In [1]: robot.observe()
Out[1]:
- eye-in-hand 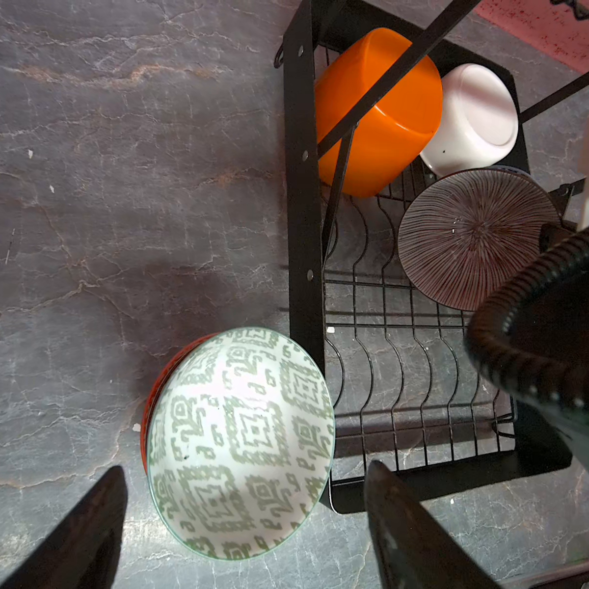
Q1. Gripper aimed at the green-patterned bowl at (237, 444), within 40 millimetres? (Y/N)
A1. N

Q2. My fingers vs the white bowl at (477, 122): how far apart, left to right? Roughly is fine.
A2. right: 232 millimetres

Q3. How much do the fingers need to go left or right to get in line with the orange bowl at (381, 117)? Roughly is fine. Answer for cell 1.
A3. right: 101 millimetres

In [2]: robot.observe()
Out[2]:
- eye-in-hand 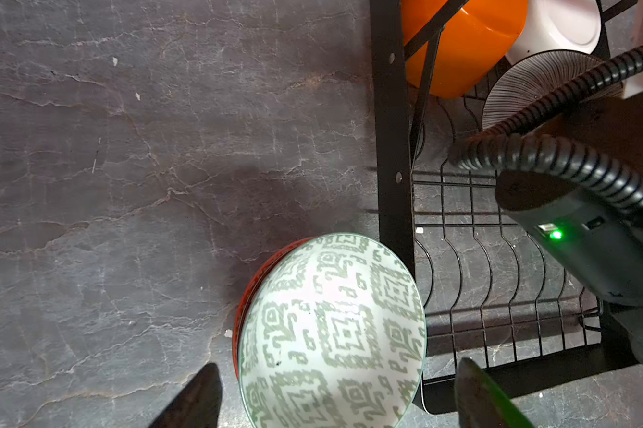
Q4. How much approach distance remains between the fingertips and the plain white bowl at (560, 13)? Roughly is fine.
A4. 311 millimetres

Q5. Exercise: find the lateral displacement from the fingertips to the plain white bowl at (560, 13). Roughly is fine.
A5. right: 226 millimetres

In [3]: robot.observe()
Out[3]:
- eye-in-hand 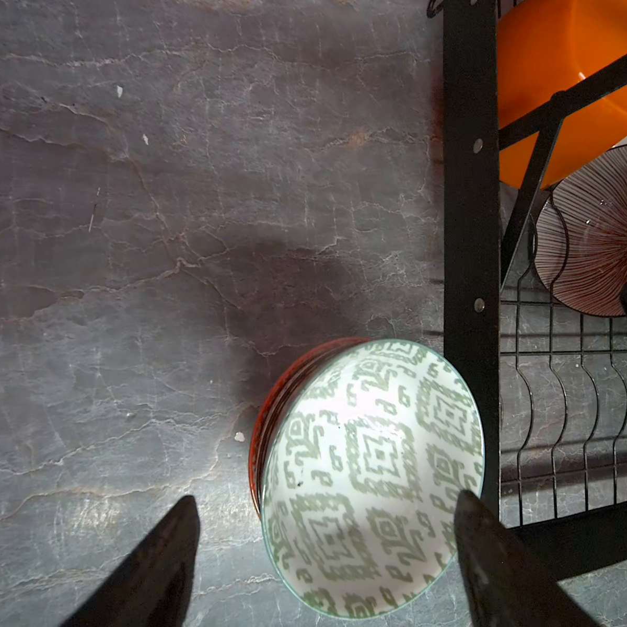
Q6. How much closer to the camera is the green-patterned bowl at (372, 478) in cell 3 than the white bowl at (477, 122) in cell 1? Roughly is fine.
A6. 126 millimetres

